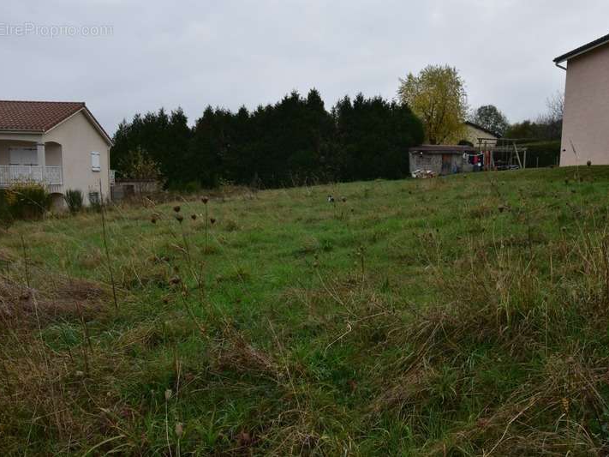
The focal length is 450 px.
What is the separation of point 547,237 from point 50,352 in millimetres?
4388

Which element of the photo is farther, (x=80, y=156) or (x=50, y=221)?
(x=80, y=156)

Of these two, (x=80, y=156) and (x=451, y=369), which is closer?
(x=451, y=369)

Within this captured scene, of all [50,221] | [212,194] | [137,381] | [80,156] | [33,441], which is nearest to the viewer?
[33,441]

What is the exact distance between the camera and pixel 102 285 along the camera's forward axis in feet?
13.0

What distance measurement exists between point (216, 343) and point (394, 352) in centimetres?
107

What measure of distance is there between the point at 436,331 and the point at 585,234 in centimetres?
217

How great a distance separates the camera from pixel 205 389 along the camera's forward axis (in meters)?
2.35

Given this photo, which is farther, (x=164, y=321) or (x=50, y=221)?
(x=50, y=221)

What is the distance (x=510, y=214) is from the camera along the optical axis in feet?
19.4

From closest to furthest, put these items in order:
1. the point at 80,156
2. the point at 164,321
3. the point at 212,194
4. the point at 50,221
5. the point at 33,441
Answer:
the point at 33,441 → the point at 164,321 → the point at 50,221 → the point at 212,194 → the point at 80,156

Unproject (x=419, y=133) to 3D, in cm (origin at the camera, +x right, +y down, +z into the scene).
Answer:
(737, -611, 2899)

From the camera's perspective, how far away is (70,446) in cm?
203

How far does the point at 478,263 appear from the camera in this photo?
3.52 metres

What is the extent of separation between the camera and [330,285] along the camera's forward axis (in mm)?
3660

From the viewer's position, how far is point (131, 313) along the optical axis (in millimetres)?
3480

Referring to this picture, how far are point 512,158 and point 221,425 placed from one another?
28214mm

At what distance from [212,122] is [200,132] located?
36.6 inches

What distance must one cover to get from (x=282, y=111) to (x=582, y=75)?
1553 centimetres

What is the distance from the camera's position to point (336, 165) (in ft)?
83.8

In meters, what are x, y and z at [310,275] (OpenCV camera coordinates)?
(0.06, 0.44, 4.23)

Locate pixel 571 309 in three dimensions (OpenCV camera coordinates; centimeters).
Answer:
(147, 45, 247)

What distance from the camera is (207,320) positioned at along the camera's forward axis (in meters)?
3.14
